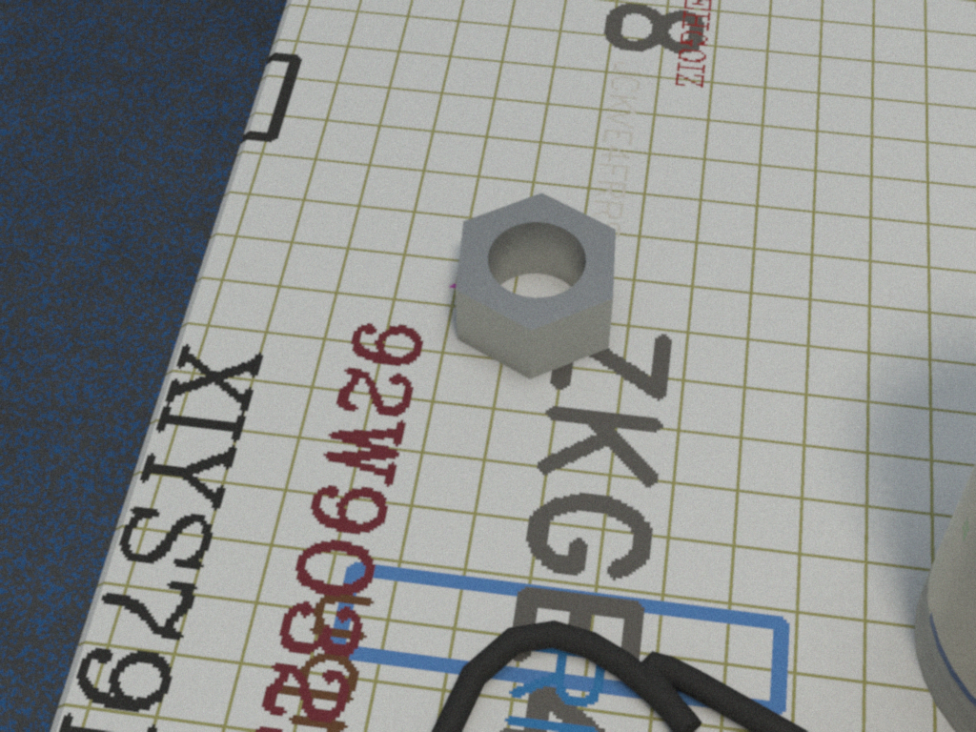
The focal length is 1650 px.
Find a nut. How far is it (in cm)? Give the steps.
Position in the image: (541, 250)
Opposite edges: (528, 377), (541, 193)
Span in the image = √((541 − 528)² + (377 − 193)²) = 184 px
Physical span ≈ 4.8 cm
Depth = focal length × physical span / span in the image = 1650 × 4.8 / 184 = 43.0 cm
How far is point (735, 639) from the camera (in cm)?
37.0
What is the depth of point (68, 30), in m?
1.735
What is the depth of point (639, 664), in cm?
35.9
